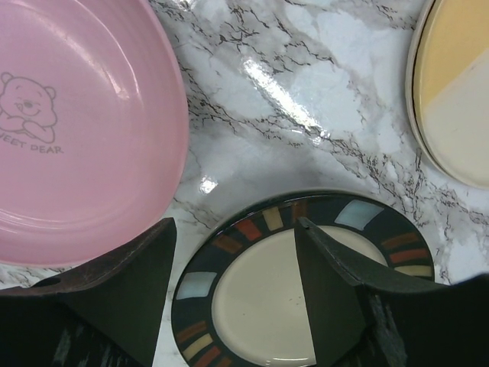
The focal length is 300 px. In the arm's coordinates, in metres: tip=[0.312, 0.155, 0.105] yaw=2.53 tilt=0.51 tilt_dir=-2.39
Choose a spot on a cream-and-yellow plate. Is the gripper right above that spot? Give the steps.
Cream-and-yellow plate: pixel (447, 80)
Where the gripper would land: (224, 168)
Error right in the picture ≈ 0.158 m
Error up in the picture ≈ 0.064 m
Picture right, in the arm's axes = (cos(yaw), sin(yaw)) = (cos(2.53), sin(2.53)) = (-0.819, 0.574)
Picture up, in the arm's axes = (-sin(yaw), cos(yaw)) = (-0.574, -0.819)
Move = error right × picture right + error up × picture up = 0.158 × (-0.819, 0.574) + 0.064 × (-0.574, -0.819) = (-0.166, 0.038) m
Target = tip + move = (0.312, 0.155) + (-0.166, 0.038) = (0.146, 0.193) m
Distance to move = √((-0.166)² + 0.038²) = 0.170 m
Lined up (within 0.02 m)? 0.170 ≥ 0.02, so no
